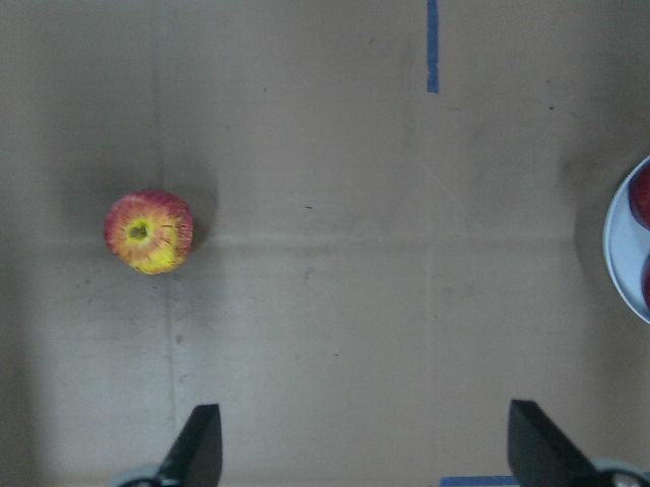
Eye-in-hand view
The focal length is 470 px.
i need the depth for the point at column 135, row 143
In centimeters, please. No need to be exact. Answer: 43 centimeters from the camera.
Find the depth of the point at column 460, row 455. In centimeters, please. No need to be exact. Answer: Roughly 46 centimeters from the viewpoint.
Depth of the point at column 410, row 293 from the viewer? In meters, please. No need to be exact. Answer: The camera is 0.44 meters from the point at column 410, row 293.
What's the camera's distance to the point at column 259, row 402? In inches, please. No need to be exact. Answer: Approximately 18 inches.
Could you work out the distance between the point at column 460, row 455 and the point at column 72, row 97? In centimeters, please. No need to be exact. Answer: About 49 centimeters apart.
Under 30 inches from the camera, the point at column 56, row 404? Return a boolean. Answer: true
